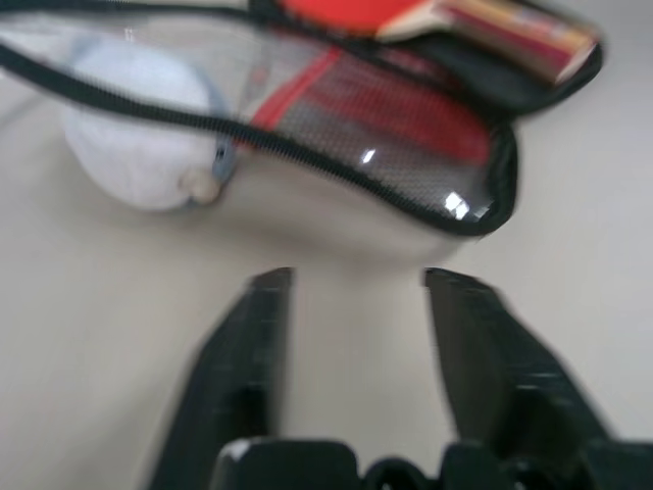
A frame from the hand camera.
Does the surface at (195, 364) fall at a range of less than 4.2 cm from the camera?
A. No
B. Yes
A.
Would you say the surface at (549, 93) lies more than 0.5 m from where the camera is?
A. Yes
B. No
B.
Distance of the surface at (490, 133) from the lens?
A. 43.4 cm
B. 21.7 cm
B.
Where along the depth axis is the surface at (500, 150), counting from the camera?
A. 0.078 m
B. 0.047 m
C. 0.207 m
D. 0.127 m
C.
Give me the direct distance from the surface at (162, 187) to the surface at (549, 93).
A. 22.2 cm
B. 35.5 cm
A.
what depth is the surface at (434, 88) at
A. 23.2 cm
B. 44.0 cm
A.
